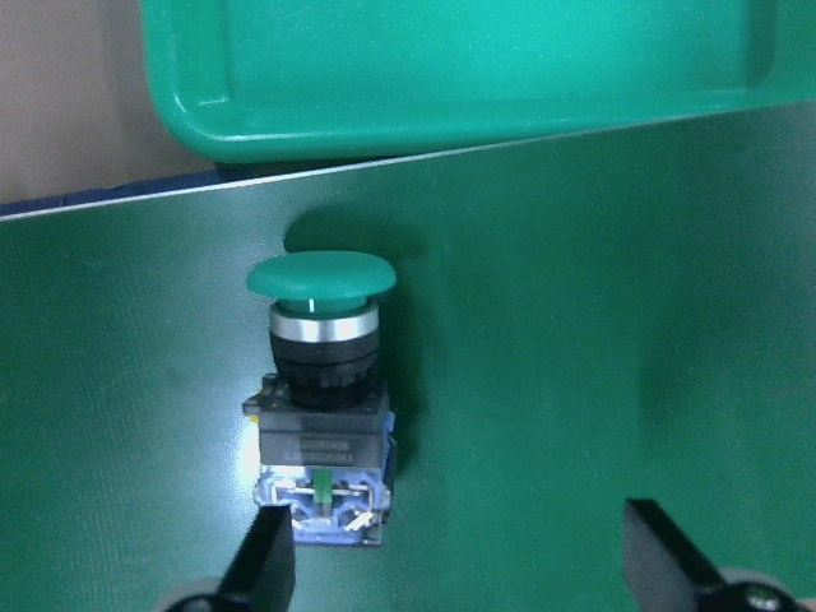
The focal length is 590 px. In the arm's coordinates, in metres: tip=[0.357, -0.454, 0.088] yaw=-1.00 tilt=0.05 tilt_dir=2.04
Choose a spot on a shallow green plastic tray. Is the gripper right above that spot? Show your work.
Shallow green plastic tray: pixel (383, 123)
Going straight down, the gripper lands at: (452, 485)
Error right in the picture ~ -0.023 m
Error up in the picture ~ 0.117 m
Picture right, in the arm's axes = (cos(yaw), sin(yaw)) = (cos(-1.00), sin(-1.00)) = (0.540, -0.841)
Picture up, in the arm's axes = (-sin(yaw), cos(yaw)) = (0.841, 0.540)
Move = error right * picture right + error up * picture up = -0.023 * (0.540, -0.841) + 0.117 * (0.841, 0.540) = (0.086, 0.083) m
Target = tip + move = (0.357, -0.454) + (0.086, 0.083) = (0.443, -0.371) m
Distance to move = sqrt(0.086**2 + 0.083**2) = 0.120 m
Lined up (within 0.02 m)? 0.120 >= 0.02, so no
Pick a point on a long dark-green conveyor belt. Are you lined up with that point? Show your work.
Long dark-green conveyor belt: pixel (574, 333)
Going straight down, the gripper lands at: (452, 485)
Error right in the picture ~ 0.036 m
Error up in the picture ~ 0.047 m
Picture right, in the arm's axes = (cos(yaw), sin(yaw)) = (cos(-1.00), sin(-1.00)) = (0.540, -0.841)
Picture up, in the arm's axes = (-sin(yaw), cos(yaw)) = (0.841, 0.540)
Move = error right * picture right + error up * picture up = 0.036 * (0.540, -0.841) + 0.047 * (0.841, 0.540) = (0.059, -0.005) m
Target = tip + move = (0.357, -0.454) + (0.059, -0.005) = (0.416, -0.459) m
Distance to move = sqrt(0.059**2 + (-0.005)**2) = 0.059 m
Lined up (within 0.02 m)? 0.059 >= 0.02, so no
